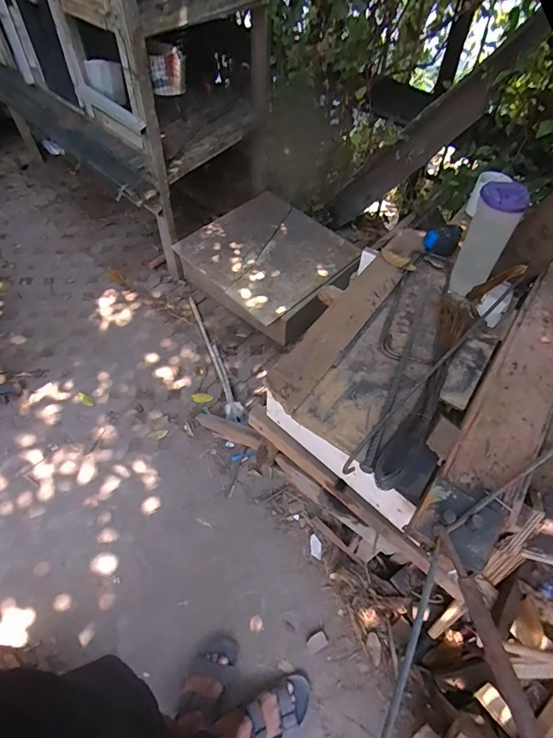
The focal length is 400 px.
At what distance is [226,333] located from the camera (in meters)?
1.716

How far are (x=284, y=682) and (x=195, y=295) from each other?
143.4 centimetres

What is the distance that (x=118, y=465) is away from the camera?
4.628ft

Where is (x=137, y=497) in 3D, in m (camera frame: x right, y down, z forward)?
(-0.473, 0.436, 1.359)

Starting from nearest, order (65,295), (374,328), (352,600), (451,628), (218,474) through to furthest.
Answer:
1. (374,328)
2. (451,628)
3. (352,600)
4. (218,474)
5. (65,295)

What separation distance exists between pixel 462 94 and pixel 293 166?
2.248 feet

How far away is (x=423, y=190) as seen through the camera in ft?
5.379

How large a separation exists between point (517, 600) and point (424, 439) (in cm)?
54.6

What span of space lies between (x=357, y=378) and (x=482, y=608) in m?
0.391

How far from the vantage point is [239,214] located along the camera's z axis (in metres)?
1.835

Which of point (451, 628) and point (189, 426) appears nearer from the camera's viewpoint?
point (451, 628)

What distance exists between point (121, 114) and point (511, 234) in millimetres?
1306

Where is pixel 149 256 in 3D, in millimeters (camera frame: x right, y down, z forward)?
(-614, -542, 1928)

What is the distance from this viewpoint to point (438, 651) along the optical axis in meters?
1.002

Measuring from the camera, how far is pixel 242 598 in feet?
3.928

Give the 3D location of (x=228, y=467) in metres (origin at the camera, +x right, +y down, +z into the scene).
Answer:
(-0.168, 0.348, 1.403)

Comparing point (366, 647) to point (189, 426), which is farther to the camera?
point (189, 426)

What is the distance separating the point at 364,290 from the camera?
84.8cm

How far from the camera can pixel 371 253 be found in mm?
993

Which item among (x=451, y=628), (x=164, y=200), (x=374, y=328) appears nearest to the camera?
(x=374, y=328)

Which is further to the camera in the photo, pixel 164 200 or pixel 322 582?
pixel 164 200

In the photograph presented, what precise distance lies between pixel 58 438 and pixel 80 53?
133.5cm

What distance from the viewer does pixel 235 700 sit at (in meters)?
1.042
